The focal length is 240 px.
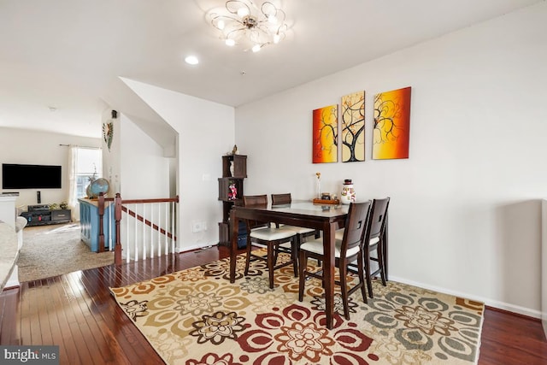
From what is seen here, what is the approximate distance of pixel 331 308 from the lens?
1.87 m

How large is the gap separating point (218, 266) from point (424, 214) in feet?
8.31

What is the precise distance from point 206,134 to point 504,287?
13.9 feet

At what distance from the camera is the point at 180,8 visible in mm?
1971

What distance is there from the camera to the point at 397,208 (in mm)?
2695

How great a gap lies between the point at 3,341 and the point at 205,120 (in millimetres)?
3455

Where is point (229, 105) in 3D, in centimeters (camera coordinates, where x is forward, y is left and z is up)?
(459, 83, 145)

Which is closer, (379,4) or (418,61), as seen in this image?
(379,4)

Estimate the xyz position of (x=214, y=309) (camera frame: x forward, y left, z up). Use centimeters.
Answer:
(214, 52, -112)

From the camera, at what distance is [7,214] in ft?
8.61

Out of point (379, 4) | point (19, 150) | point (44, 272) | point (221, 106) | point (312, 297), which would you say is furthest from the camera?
point (19, 150)

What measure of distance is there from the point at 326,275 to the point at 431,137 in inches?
69.8

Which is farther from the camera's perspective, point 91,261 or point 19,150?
point 19,150

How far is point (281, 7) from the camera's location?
1.98 meters

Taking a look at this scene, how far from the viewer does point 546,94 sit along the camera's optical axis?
1950mm

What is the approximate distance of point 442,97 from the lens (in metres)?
2.41

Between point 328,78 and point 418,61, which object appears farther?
point 328,78

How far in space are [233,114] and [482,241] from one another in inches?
161

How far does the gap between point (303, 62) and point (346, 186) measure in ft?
5.12

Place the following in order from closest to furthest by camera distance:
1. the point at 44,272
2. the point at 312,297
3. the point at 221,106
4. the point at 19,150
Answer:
the point at 312,297 < the point at 44,272 < the point at 221,106 < the point at 19,150

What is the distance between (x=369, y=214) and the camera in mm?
2209

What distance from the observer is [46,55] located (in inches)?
106

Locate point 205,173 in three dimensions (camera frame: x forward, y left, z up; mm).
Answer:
(4289, 1198, 151)
